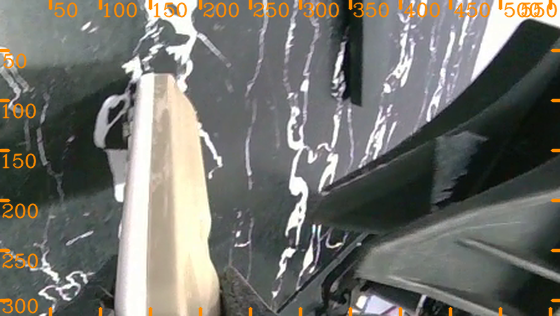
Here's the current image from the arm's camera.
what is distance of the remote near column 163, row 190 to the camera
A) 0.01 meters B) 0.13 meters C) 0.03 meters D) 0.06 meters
B
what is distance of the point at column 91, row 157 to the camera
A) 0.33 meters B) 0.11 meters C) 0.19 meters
C
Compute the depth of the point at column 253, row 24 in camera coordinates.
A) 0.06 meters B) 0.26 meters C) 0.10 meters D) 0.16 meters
B
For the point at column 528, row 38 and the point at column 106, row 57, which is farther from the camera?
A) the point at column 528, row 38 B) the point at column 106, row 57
A
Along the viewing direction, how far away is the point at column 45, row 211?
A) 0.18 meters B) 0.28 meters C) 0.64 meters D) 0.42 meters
A
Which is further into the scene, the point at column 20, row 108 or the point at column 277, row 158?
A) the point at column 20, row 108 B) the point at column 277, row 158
B
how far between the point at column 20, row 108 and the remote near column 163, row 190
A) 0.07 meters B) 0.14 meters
A
